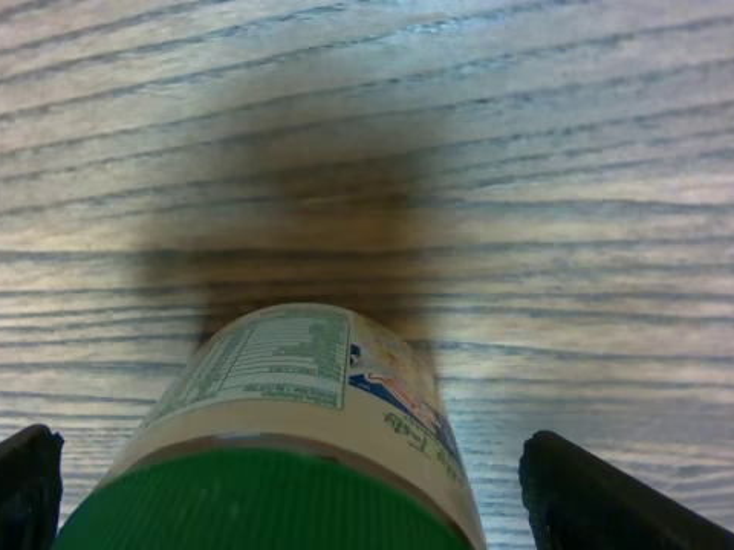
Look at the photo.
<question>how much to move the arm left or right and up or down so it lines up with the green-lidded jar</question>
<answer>To aim the arm at the green-lidded jar, jog it 0.001m to the left and 0.026m up.</answer>
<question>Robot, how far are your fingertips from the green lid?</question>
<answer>Straight-line range from the fingertips to the green lid: 0.042m.</answer>
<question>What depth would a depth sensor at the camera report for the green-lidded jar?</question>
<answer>The range from the camera to the green-lidded jar is 0.061m.</answer>
